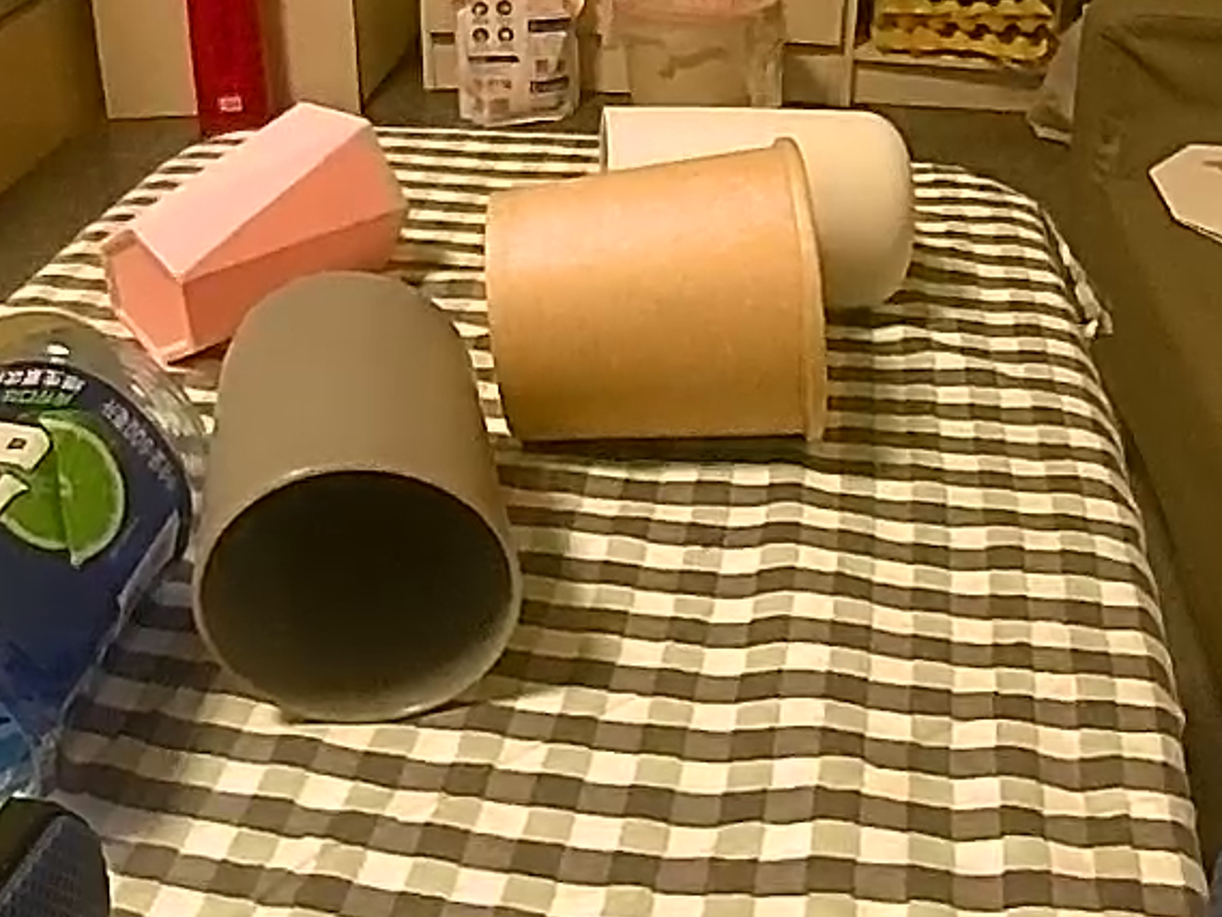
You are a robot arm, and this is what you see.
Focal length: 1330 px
Q: When the grey cup near <348, 565> is dragged toward the photo's centre, which side of it leads, right or left?
A: right
Q: To grab the brown paper cup near <647, 303> from the side while staying clear of the grey cup near <348, 565>, approach from its left or right side, camera's view?
A: right
